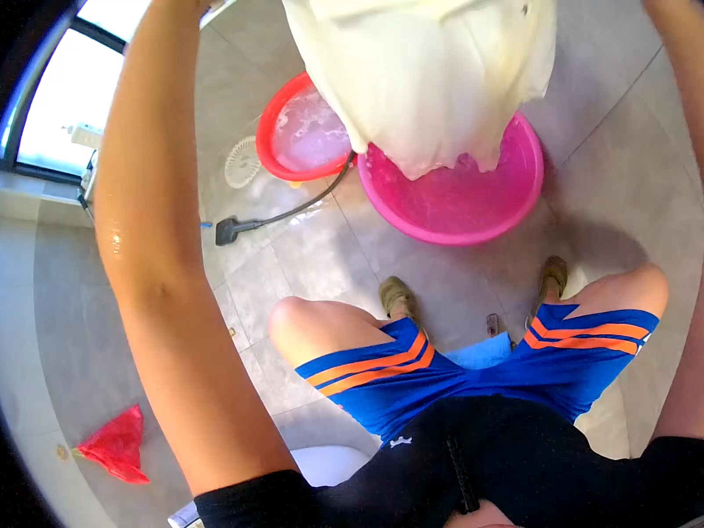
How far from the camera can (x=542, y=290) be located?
0.622m

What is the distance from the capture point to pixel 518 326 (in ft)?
2.221

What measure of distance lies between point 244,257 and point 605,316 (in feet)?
3.707

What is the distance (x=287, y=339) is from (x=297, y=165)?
61.8 cm

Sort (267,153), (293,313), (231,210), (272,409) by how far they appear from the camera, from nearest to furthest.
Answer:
1. (293,313)
2. (267,153)
3. (272,409)
4. (231,210)

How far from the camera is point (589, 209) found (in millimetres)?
453

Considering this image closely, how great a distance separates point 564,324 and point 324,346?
1.427ft

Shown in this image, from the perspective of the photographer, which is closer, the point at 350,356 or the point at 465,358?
the point at 350,356

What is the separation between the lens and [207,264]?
1.138 m

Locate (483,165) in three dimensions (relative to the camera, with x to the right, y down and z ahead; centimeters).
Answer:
(34.4, -27.1, 63.0)

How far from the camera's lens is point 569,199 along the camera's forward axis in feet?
1.736

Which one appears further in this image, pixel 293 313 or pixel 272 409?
pixel 272 409

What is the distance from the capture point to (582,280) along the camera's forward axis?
59.1 cm

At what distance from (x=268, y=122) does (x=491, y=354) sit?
1.023 metres

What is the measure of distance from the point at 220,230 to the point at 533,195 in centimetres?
114.2

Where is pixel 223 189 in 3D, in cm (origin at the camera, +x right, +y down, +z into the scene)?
(-61.7, -35.0, 113.6)

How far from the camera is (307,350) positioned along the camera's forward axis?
1.411 feet

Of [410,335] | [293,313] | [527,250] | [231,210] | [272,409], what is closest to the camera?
[293,313]

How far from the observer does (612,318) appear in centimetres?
26.9

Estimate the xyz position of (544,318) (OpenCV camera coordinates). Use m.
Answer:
(0.369, 0.105, 0.416)

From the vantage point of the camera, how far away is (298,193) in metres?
1.013

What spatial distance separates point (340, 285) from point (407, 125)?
1.947 feet

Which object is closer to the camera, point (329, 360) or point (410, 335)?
point (329, 360)
